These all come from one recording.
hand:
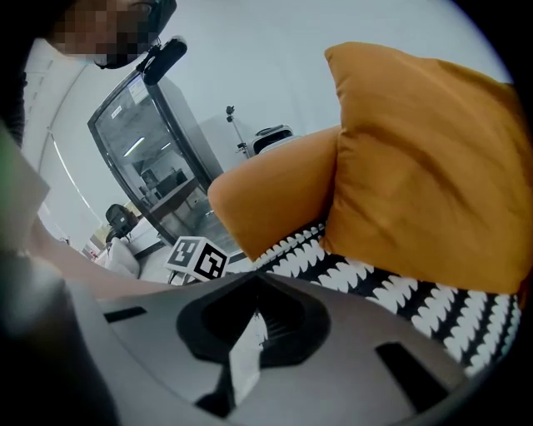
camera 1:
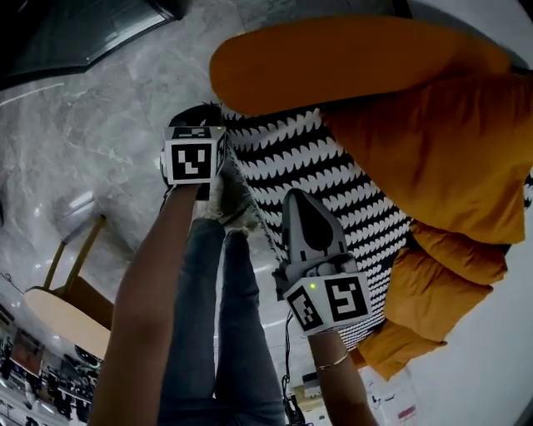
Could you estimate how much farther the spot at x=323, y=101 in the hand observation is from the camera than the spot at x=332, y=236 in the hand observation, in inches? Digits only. 16.6
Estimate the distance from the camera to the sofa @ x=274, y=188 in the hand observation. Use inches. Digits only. 7.6
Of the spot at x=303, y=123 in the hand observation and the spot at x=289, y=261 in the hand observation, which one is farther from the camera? spot at x=303, y=123 in the hand observation
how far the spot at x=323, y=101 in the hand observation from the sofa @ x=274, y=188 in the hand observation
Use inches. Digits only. 34.0
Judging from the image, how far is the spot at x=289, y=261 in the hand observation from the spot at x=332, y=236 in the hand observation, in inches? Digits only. 3.4
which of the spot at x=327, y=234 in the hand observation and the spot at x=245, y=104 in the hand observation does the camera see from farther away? spot at x=245, y=104 in the hand observation
